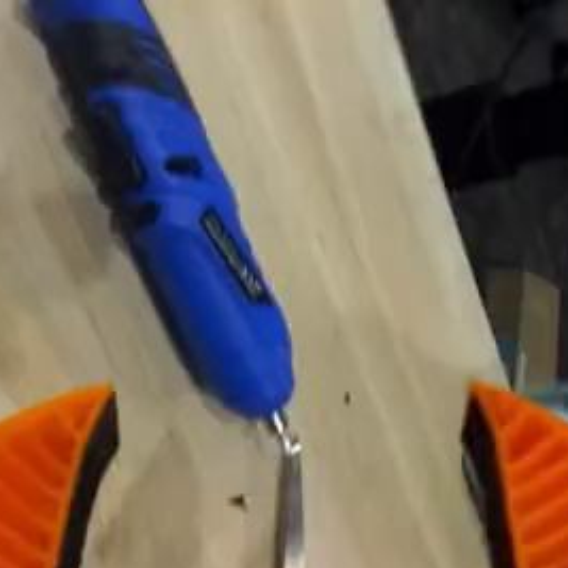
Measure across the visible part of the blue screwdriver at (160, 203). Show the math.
Real size ≈ 3.0 cm
Opposite edges: (115, 224), (224, 175)
Size in pixels = √((224 - 115)² + (224 - 175)²) = 120 px
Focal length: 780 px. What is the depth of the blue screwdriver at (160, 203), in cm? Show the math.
Depth = focal length × real size / size in pixels = 780 × 3.0 / 120 = 19.5 cm
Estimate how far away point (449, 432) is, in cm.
31.5
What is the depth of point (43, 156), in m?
0.174
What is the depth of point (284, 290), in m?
0.233
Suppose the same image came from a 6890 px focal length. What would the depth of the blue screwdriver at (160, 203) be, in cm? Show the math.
Depth = focal length × real size / size in pixels = 6890 × 3.0 / 120 = 172.2 cm
